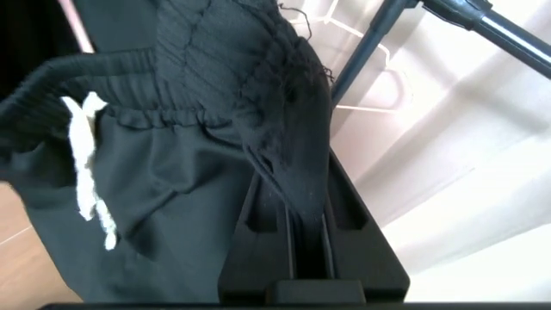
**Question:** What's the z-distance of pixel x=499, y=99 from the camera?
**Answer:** 17.4 inches

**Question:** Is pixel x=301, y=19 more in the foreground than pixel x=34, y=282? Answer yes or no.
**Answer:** yes

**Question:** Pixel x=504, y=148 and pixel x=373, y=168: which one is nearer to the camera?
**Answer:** pixel x=504, y=148

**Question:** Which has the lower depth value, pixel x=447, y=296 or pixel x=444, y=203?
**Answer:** pixel x=444, y=203

